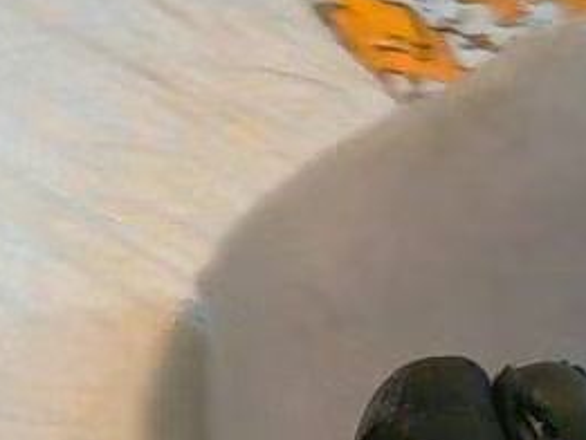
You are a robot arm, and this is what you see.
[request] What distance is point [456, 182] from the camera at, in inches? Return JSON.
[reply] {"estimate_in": 12.0}
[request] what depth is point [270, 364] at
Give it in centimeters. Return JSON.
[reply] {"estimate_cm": 31.8}
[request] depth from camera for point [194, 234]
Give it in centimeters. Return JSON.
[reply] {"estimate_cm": 50.0}
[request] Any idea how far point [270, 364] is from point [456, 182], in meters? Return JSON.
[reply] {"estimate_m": 0.088}
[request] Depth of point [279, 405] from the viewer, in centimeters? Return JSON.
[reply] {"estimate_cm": 30.6}
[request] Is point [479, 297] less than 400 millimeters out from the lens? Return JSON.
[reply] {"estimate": true}
